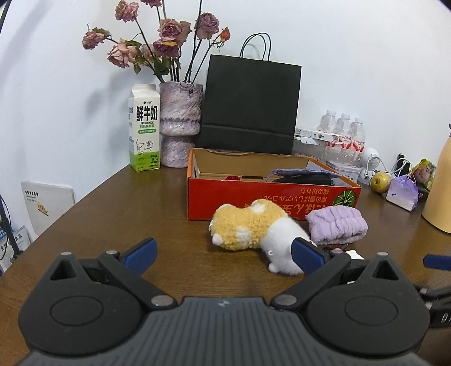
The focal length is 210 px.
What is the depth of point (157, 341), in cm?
4.0
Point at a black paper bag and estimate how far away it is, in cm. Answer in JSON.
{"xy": [249, 107], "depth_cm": 52.7}
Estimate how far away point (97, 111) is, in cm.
62.5
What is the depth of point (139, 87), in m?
0.47
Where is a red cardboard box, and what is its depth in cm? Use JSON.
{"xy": [209, 189], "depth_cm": 30.8}
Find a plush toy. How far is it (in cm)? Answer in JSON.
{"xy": [262, 225], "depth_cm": 25.0}
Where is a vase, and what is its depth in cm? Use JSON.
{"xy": [180, 102], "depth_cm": 50.6}
